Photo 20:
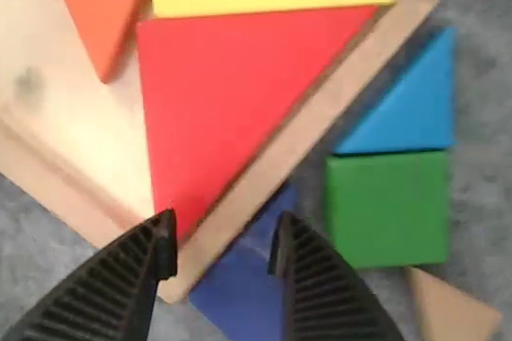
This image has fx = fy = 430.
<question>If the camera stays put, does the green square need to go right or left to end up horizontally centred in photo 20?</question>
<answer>left</answer>
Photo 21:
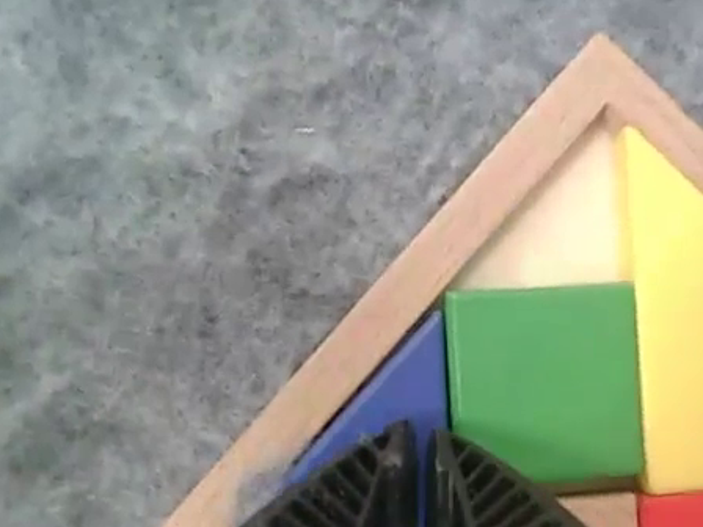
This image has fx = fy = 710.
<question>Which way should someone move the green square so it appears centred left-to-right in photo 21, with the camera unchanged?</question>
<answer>left</answer>
